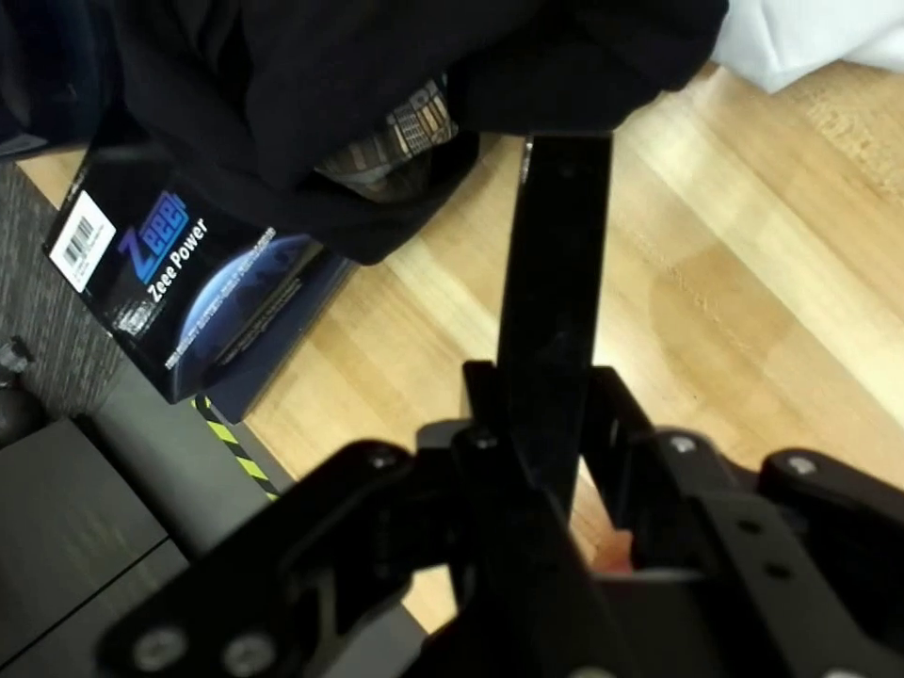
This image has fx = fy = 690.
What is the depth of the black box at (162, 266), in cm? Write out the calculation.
True size: about 15.4 cm
Edges: (65, 202), (289, 351)
Size in the image = sqrt((289 - 65)^2 + (351 - 202)^2) = 269 px
Distance from the camera = focal length * true size / size in the image = 690 * 15.4 / 269 = 39.5 cm
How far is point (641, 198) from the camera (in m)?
0.306
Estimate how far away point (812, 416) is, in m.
0.303
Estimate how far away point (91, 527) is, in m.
2.287
